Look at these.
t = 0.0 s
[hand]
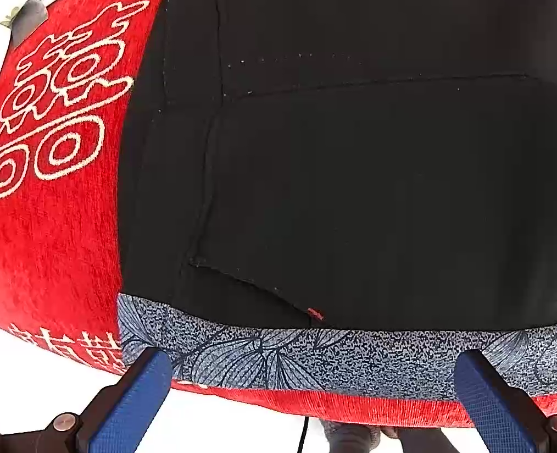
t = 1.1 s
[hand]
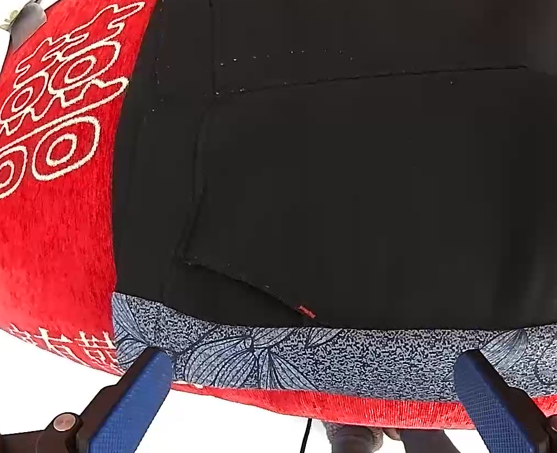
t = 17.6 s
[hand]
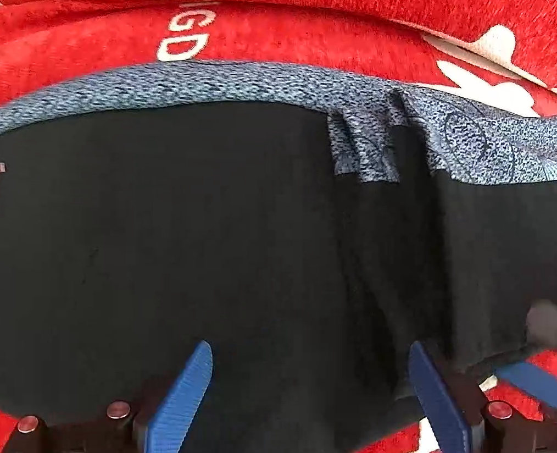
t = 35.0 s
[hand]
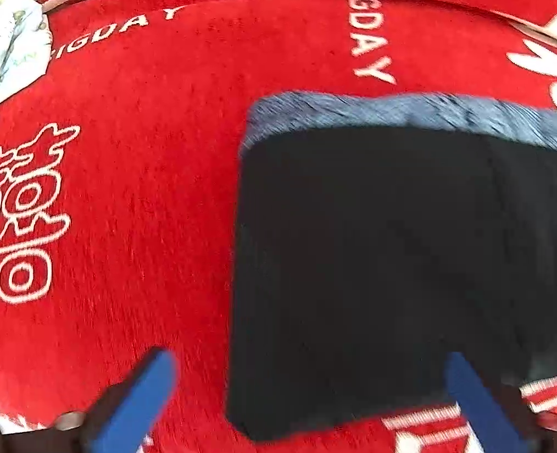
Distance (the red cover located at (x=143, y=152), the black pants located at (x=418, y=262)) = 230 millimeters
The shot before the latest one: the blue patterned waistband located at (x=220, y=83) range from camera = 170 millimeters
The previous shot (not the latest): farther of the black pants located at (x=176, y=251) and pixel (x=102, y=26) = Pixel (x=102, y=26)
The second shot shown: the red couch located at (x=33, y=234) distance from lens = 231 millimeters
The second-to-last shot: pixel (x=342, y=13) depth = 239 millimeters
